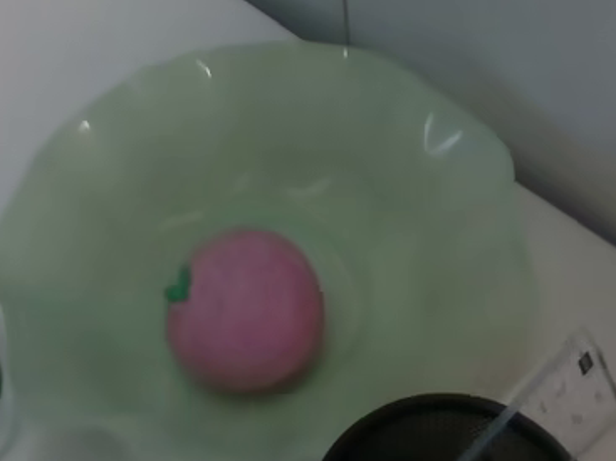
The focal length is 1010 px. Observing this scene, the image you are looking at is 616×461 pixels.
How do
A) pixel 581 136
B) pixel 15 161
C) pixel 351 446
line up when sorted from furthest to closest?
pixel 15 161, pixel 581 136, pixel 351 446

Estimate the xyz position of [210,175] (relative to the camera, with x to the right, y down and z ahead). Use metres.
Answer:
(-0.045, -0.026, 0.474)

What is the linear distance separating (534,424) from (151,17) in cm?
35.0

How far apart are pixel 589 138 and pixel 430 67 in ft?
0.286

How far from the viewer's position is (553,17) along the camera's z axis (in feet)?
1.324

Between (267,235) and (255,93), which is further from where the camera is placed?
(255,93)

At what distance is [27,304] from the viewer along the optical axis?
39.9cm

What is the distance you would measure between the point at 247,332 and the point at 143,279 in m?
0.086

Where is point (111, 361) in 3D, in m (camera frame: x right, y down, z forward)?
(-0.082, 0.054, 0.418)

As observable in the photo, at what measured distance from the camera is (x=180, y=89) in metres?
0.461

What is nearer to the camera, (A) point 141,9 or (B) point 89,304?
(B) point 89,304

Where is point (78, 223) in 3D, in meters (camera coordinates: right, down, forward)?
(-0.100, -0.003, 0.439)

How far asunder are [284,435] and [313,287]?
0.206 feet

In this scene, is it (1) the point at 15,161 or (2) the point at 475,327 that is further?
(1) the point at 15,161

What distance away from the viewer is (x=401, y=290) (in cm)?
44.1

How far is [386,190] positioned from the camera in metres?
0.456

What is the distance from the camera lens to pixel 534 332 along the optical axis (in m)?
0.432

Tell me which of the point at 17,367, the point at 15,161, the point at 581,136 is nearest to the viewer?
the point at 17,367

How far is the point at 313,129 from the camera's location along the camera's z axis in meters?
0.465

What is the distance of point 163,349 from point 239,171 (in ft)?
0.310

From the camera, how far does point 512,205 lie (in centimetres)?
41.5

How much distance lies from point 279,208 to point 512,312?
0.405 feet

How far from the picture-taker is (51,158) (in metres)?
0.437
